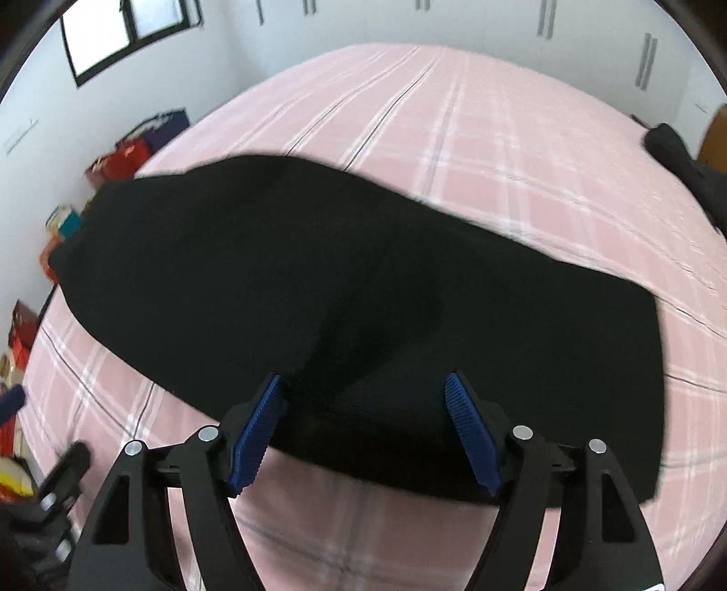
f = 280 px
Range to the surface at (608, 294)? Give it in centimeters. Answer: 17.4 cm
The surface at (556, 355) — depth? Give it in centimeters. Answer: 14.9 cm
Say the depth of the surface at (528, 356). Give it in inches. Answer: 5.9 in
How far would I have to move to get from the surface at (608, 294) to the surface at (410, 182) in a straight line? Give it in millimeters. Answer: 213 mm
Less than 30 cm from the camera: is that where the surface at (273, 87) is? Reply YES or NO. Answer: NO
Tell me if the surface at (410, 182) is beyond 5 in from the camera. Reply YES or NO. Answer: YES
